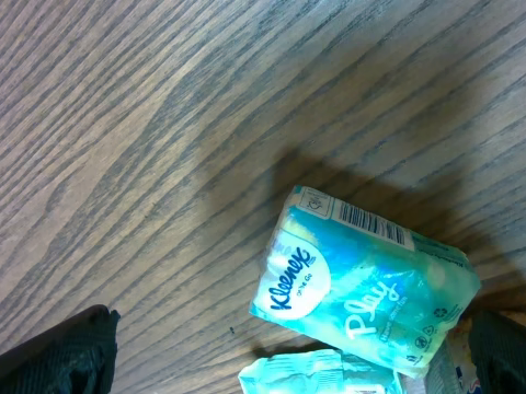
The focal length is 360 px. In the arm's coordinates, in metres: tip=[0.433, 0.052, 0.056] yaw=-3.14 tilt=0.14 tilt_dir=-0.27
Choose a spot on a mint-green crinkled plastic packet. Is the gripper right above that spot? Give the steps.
Mint-green crinkled plastic packet: pixel (366, 286)
Going straight down, the gripper lands at: (314, 257)
Offset right in the picture ≈ 0.019 m
Offset up in the picture ≈ -0.010 m
Picture right, in the arm's axes = (cos(yaw), sin(yaw)) = (cos(-3.14), sin(-3.14)) = (-1.000, -0.002)
Picture up, in the arm's axes = (-sin(yaw), cos(yaw)) = (0.002, -1.000)
Move = offset right · picture right + offset up · picture up = 0.019 · (-1.000, -0.002) + (-0.010) · (0.002, -1.000) = (-0.019, 0.010) m
New position = tip + move = (0.433, 0.052) + (-0.019, 0.010) = (0.414, 0.062) m
Distance to move = √((-0.019)² + 0.010²) = 0.021 m
Lined up (within 0.02 m)? 0.021 ≥ 0.02, so no
